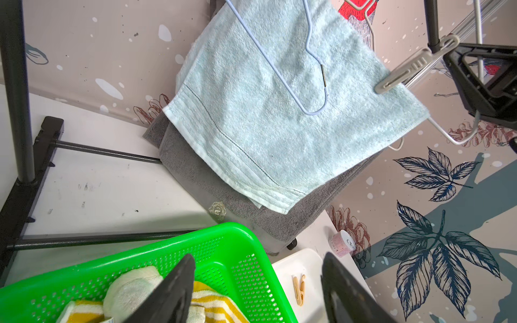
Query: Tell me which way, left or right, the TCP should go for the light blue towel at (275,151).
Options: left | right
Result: right
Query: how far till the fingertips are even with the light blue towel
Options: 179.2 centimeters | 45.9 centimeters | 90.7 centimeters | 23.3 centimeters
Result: 23.3 centimeters
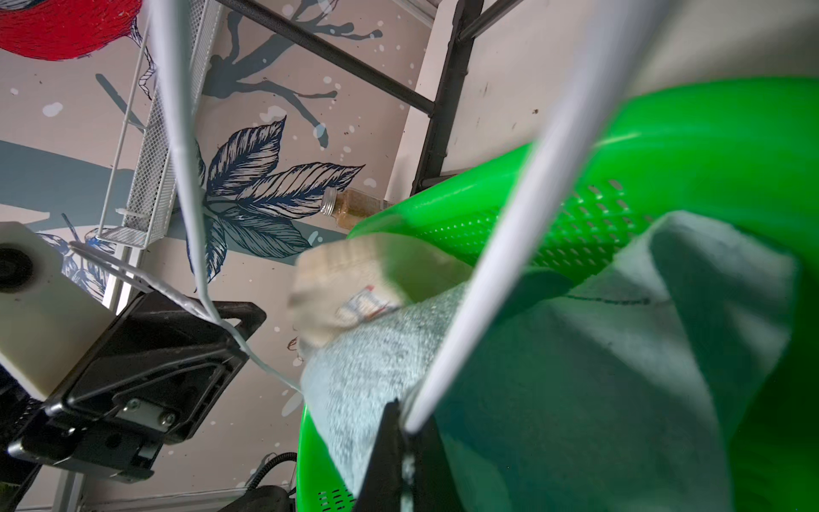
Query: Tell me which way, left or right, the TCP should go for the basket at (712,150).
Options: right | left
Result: right
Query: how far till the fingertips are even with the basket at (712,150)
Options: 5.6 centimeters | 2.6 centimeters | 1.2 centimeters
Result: 1.2 centimeters
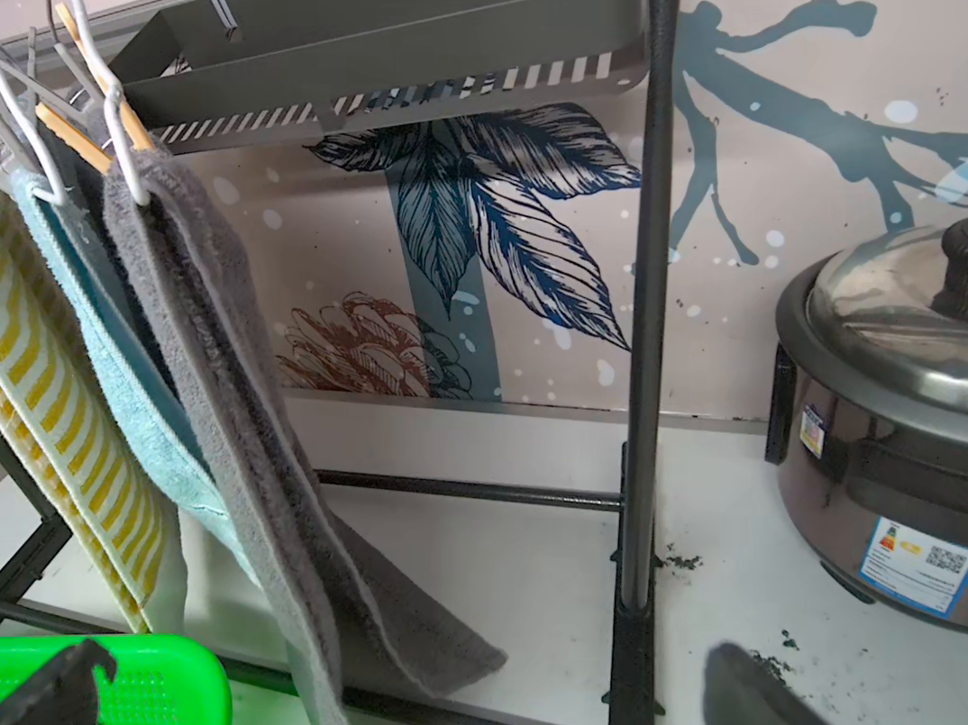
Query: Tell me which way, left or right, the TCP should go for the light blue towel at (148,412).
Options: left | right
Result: left
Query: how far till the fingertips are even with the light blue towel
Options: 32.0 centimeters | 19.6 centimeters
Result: 19.6 centimeters
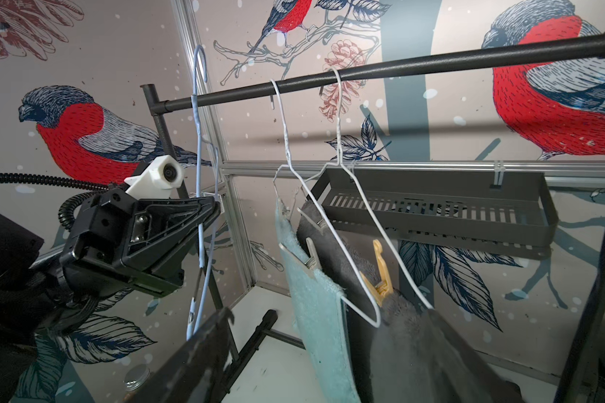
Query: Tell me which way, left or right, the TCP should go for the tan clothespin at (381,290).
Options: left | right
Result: right
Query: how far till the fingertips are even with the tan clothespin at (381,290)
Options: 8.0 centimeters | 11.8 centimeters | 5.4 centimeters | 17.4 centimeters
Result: 11.8 centimeters
